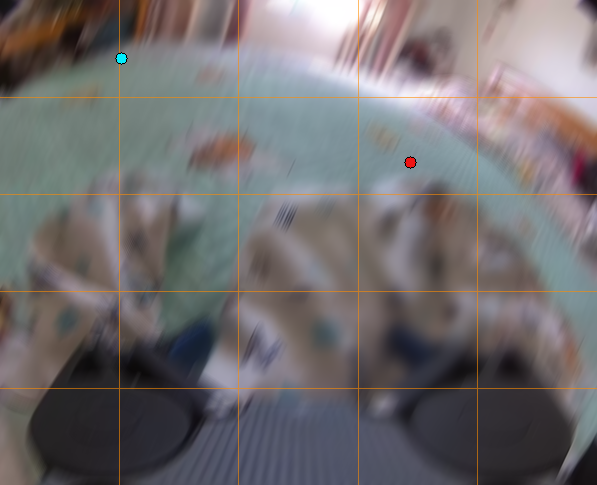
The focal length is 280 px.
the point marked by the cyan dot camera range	0.72 m
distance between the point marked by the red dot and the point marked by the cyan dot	1.14 m
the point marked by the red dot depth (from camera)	0.46 m
